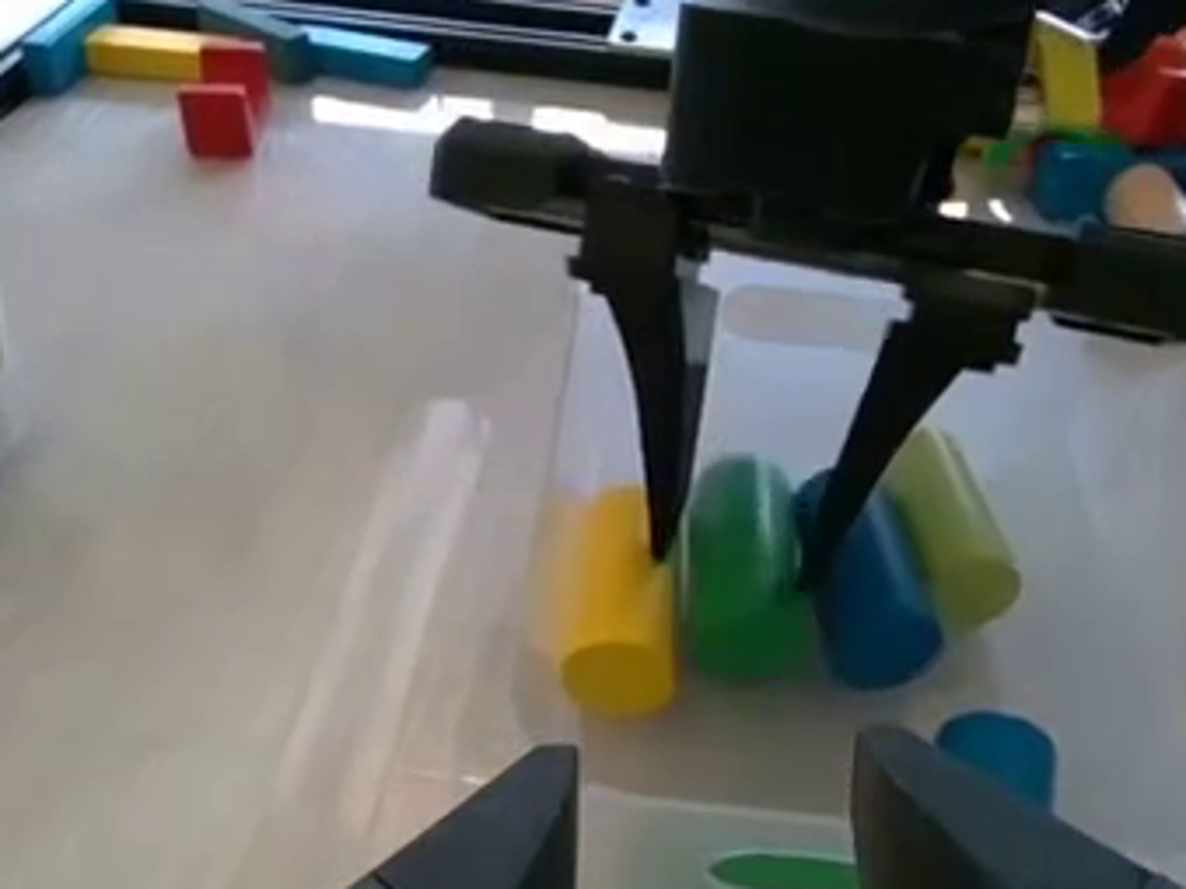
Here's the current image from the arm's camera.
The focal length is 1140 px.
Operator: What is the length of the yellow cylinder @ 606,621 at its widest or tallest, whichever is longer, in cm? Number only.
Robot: 6.3
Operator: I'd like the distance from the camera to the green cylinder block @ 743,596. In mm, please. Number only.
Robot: 291
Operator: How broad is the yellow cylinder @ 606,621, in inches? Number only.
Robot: 1.3
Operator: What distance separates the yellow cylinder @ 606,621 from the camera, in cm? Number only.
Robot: 28.4
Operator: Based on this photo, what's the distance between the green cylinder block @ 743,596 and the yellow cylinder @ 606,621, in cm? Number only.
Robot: 3.6
